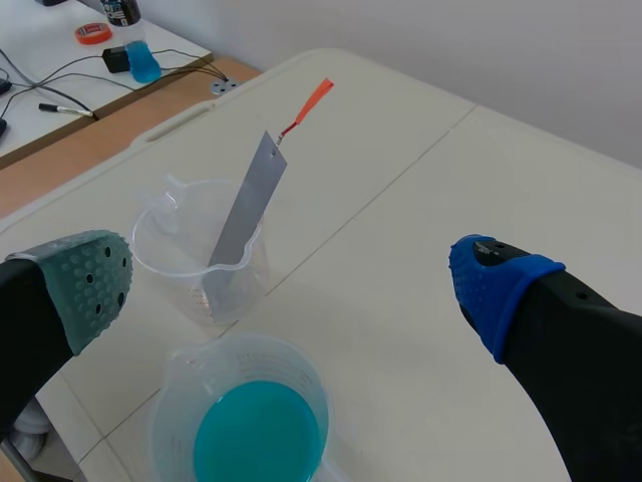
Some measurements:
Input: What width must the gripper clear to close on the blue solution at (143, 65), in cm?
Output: Approx. 5.9 cm
